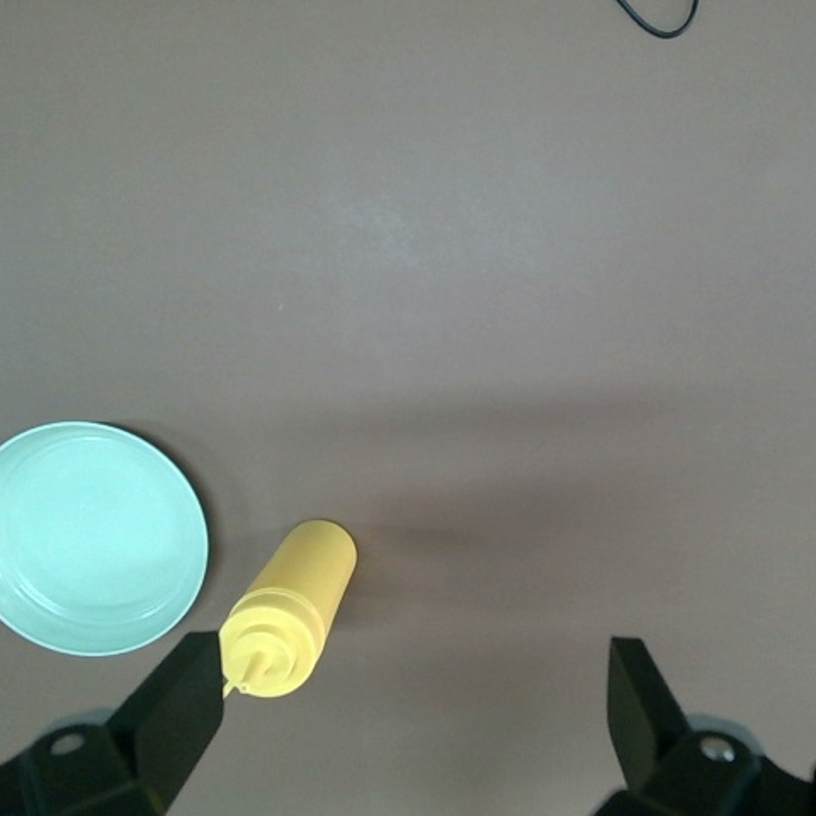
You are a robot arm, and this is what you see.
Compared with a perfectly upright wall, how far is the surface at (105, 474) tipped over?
88°
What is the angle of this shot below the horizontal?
81°
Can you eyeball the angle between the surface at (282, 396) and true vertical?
90°
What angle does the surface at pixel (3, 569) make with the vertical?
60°
